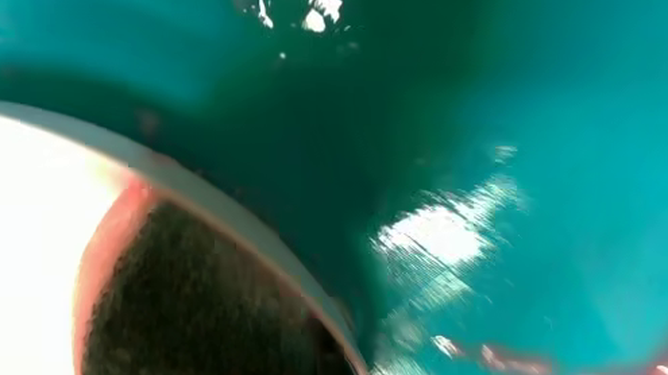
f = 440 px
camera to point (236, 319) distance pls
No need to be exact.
The estimated depth of point (236, 319) from the camera is 4 inches.

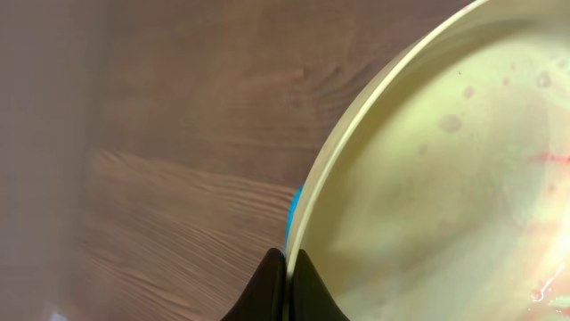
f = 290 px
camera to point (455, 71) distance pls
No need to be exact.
The estimated depth of point (455, 71) from the camera is 4 inches.

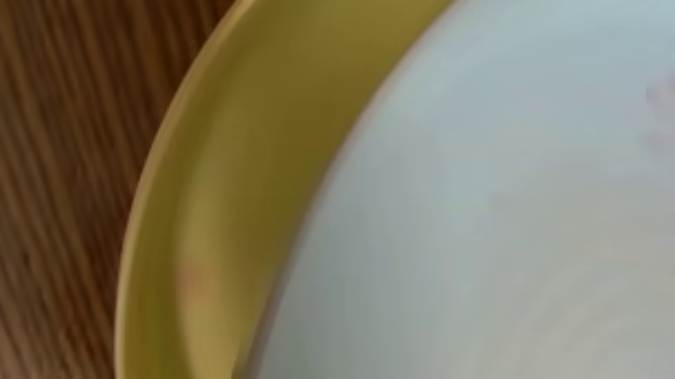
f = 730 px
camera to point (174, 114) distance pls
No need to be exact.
The estimated depth of point (174, 114) from the camera is 5 inches.

